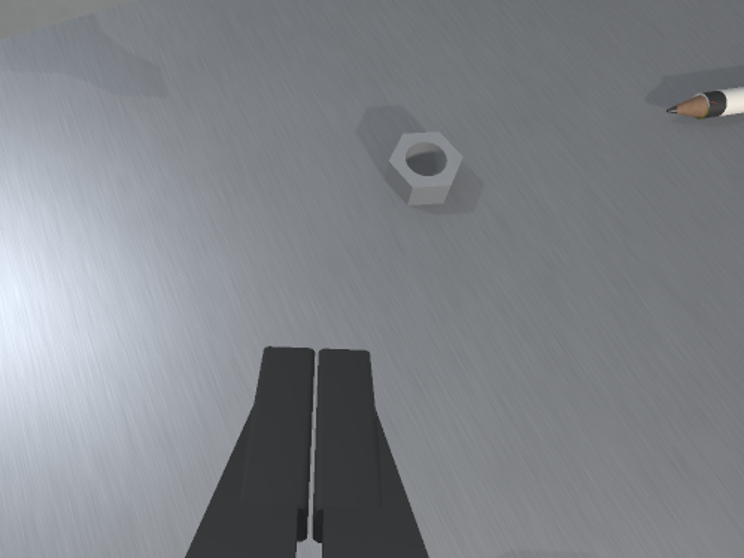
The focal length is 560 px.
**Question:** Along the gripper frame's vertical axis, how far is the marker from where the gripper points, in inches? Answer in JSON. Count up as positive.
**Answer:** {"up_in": 0.9}

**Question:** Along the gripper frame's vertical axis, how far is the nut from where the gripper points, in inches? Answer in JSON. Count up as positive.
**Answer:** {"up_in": 0.2}

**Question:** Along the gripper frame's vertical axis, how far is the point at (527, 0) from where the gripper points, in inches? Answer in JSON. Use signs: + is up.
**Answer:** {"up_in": 2.3}

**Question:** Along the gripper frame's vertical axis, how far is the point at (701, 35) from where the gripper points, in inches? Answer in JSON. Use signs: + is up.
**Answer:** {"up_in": 1.7}

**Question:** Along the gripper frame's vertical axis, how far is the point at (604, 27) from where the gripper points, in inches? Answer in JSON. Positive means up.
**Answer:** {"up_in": 1.9}

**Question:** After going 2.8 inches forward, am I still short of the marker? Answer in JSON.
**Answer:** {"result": true}

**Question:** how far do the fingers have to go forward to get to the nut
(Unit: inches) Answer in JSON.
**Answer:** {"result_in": 5.2}

